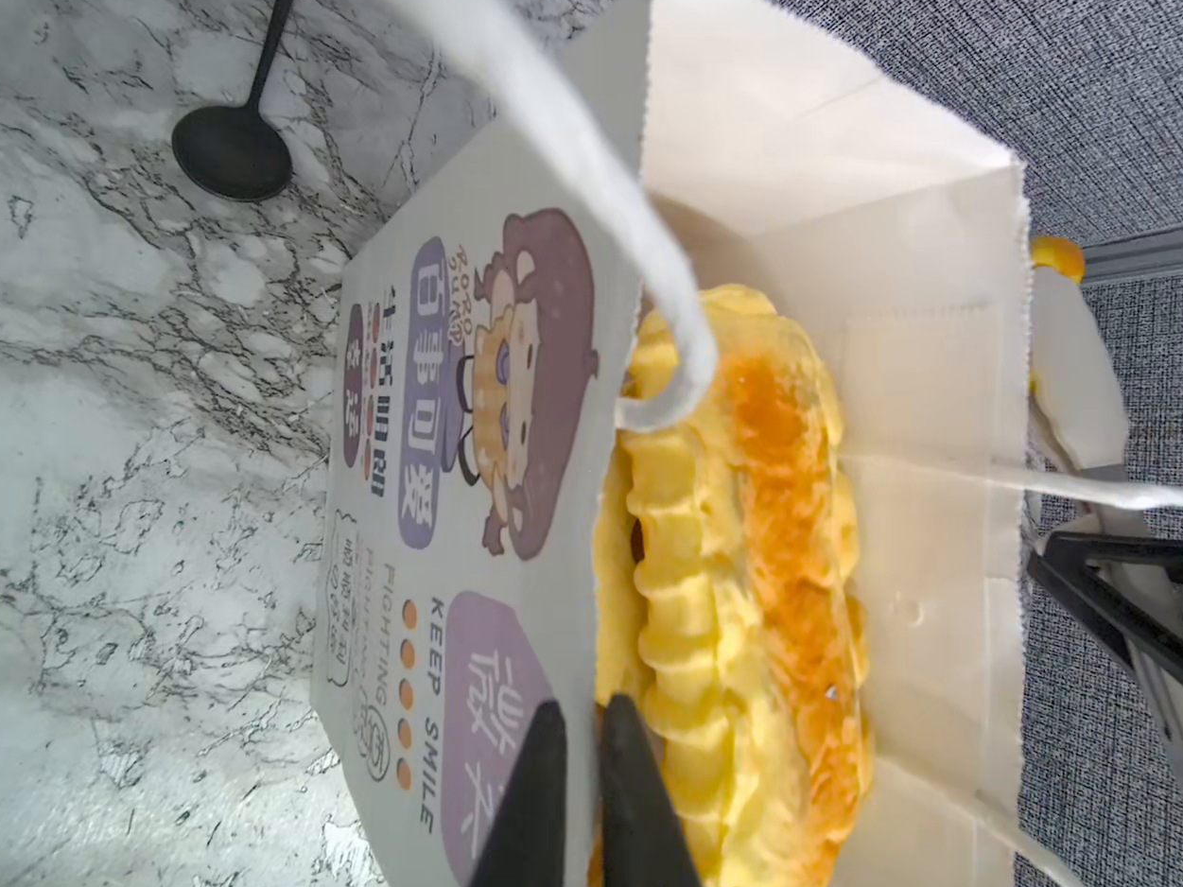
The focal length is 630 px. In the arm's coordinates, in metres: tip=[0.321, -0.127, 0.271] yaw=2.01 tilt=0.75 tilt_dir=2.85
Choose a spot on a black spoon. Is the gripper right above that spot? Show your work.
Black spoon: pixel (234, 159)
Where the gripper would land: (493, 677)
Gap right in the image ≈ -0.029 m
Gap up in the image ≈ 0.159 m
Image right, in the arm's axes = (cos(yaw), sin(yaw)) = (cos(2.01), sin(2.01)) = (-0.425, 0.905)
Image up, in the arm's axes = (-sin(yaw), cos(yaw)) = (-0.905, -0.425)
Move = gap right · image right + gap up · image up = -0.029 · (-0.425, 0.905) + 0.159 · (-0.905, -0.425) = (-0.132, -0.094) m
Goal = tip + move = (0.321, -0.127) + (-0.132, -0.094) = (0.189, -0.221) m
Length of the move = √((-0.132)² + (-0.094)²) = 0.162 m
Lined up (within 0.02 m)? 0.162 ≥ 0.02, so no
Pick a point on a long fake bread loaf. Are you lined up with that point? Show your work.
Long fake bread loaf: pixel (739, 490)
Where the gripper would land: (493, 677)
Gap right in the image ≈ 0.062 m
Gap up in the image ≈ 0.028 m
Image right, in the arm's axes = (cos(yaw), sin(yaw)) = (cos(2.01), sin(2.01)) = (-0.425, 0.905)
Image up, in the arm's axes = (-sin(yaw), cos(yaw)) = (-0.905, -0.425)
Move = gap right · image right + gap up · image up = 0.062 · (-0.425, 0.905) + 0.028 · (-0.905, -0.425) = (-0.052, 0.044) m
Goal = tip + move = (0.321, -0.127) + (-0.052, 0.044) = (0.269, -0.083) m
Length of the move = √((-0.052)² + 0.044²) = 0.068 m
Lined up (within 0.02 m)? 0.068 ≥ 0.02, so no
